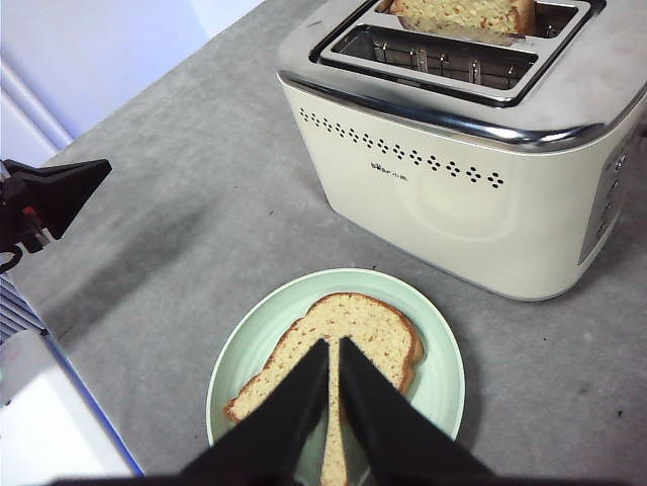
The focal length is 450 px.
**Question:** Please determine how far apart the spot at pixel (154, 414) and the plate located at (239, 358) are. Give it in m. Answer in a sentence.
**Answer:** The plate located at (239, 358) lies at a distance from the spot at pixel (154, 414) of about 0.086 meters.

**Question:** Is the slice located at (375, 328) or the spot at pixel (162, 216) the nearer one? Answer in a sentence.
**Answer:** Out of the slice located at (375, 328) and the spot at pixel (162, 216), closest to the camera is the slice located at (375, 328).

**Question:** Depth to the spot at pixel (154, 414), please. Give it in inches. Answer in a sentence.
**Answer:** From the lens, the spot at pixel (154, 414) is about 15.6 inches away.

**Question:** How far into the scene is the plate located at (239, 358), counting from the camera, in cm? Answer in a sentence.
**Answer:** The range from the camera to the plate located at (239, 358) is 40.2 centimeters.

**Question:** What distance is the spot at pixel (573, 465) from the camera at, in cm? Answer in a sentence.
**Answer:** The estimated depth of the spot at pixel (573, 465) from the camera is 29.2 centimeters.

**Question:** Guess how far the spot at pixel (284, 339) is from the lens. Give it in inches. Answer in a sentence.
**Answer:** Measured from the camera, the spot at pixel (284, 339) is 15.0 inches away.

